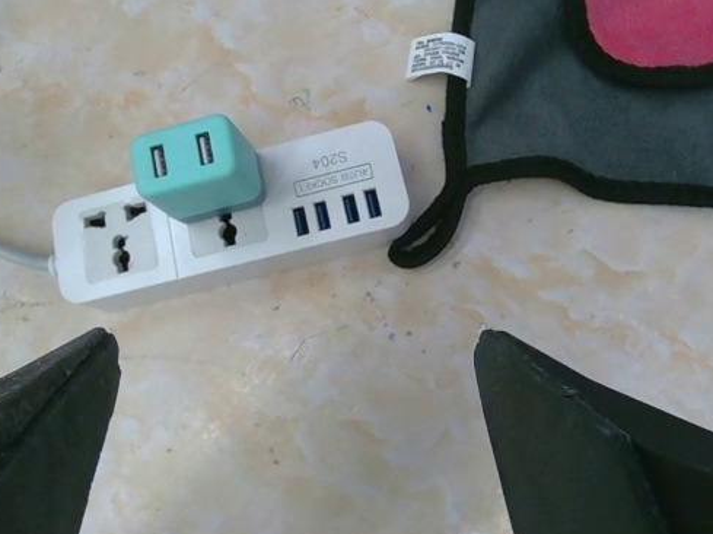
the teal plug separation from fingertips	11 centimeters
the socket at <331, 212> separation from fingertips	12 centimeters
